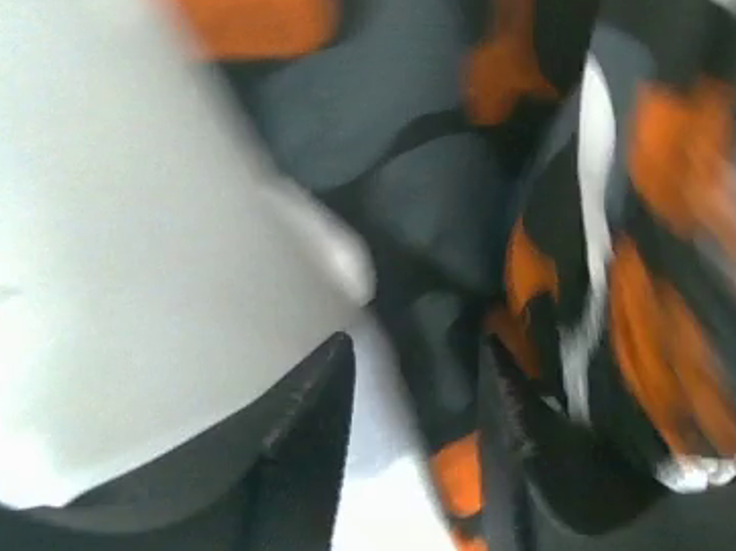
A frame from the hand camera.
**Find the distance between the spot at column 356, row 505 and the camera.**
16.8cm

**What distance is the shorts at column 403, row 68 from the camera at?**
12.4cm

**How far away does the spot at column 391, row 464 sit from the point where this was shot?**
16.8cm

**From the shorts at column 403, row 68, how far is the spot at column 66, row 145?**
5.0cm

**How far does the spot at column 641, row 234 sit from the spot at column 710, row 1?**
2.7cm

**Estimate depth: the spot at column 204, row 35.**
11.7cm

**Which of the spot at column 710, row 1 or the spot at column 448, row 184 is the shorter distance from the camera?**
the spot at column 710, row 1

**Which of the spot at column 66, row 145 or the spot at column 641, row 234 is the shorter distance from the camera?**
the spot at column 641, row 234

